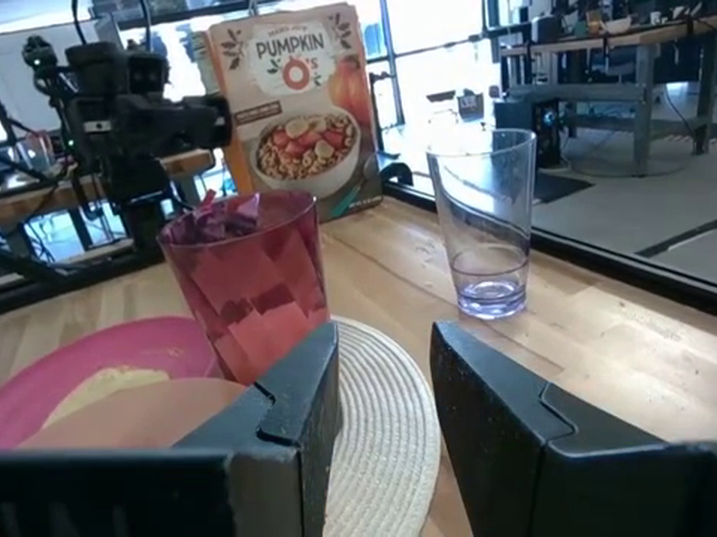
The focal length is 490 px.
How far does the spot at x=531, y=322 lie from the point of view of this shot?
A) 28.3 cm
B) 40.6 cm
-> B)
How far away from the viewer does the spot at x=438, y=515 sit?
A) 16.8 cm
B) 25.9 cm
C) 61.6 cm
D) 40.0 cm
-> B)
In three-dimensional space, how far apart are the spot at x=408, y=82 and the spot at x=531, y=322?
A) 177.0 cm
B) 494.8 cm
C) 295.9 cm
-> B)
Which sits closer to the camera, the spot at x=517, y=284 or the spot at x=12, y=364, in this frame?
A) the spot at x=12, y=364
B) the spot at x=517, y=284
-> B)
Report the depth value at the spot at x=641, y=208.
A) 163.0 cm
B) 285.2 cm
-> B)
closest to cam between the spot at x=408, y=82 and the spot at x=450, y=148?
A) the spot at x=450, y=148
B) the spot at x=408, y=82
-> A)
